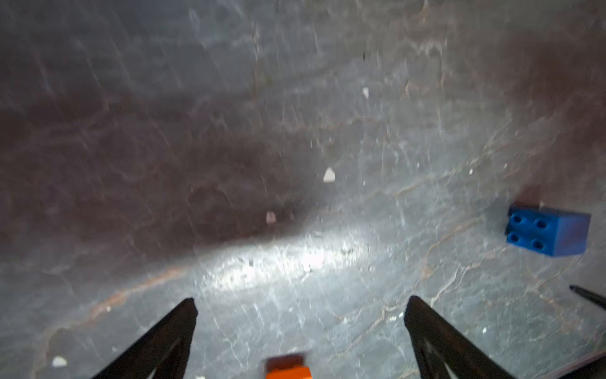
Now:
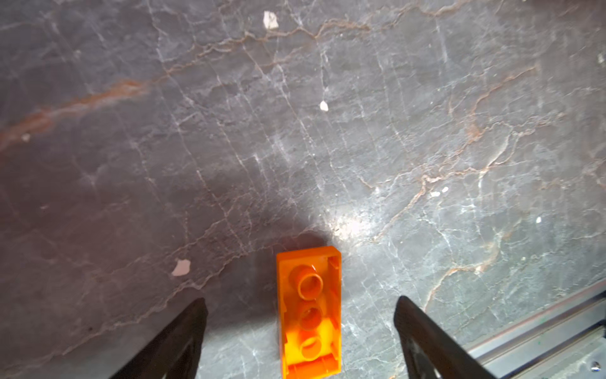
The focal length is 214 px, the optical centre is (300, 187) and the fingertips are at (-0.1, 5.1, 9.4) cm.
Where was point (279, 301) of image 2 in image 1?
out of view
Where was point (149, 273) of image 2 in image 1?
out of view
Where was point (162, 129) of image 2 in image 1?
[192, 295]
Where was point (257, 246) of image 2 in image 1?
[252, 365]
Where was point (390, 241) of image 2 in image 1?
[354, 355]
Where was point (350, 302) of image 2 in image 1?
out of view
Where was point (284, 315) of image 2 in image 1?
out of view
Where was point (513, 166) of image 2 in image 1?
[461, 292]
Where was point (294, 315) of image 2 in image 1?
out of view
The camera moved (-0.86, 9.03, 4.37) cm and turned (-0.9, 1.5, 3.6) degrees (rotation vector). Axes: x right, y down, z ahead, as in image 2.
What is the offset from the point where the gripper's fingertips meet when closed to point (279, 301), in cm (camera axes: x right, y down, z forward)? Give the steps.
Match in image 1: out of view, so can't triangulate
Depth by eye ≈ 10.2 cm
Right of the camera ≈ -1.0 cm
Down from the camera ≈ 5.1 cm
From the fingertips = (right, down, depth) - fingertips = (-1.0, 5.1, 10.2) - (-0.1, 5.1, 9.4) = (-0.9, 0.0, 0.8) cm
Would the fingertips close on that exact spot? maybe
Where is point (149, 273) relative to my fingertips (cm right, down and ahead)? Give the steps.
Match in image 1: out of view, so can't triangulate
Depth by eye ≈ 9.8 cm
Right of the camera ≈ -7.0 cm
Down from the camera ≈ 3.7 cm
From the fingertips = (right, down, depth) - fingertips = (-7.0, 3.7, 9.8) - (-0.1, 5.1, 9.4) = (-6.9, -1.4, 0.4) cm
Would the fingertips close on that exact spot? no
